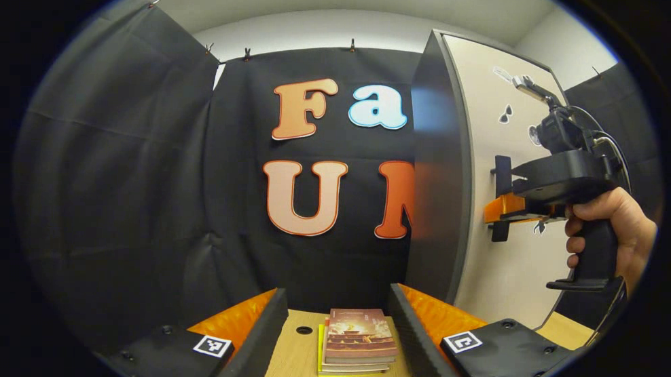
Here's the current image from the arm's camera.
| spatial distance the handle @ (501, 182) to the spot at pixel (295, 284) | 83 cm. |
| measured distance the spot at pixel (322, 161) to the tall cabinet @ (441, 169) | 47 cm. |
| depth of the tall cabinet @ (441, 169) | 41 cm. |
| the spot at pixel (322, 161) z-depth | 80 cm. |
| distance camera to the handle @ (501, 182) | 26 cm. |
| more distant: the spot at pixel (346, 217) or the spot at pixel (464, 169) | The spot at pixel (346, 217). |
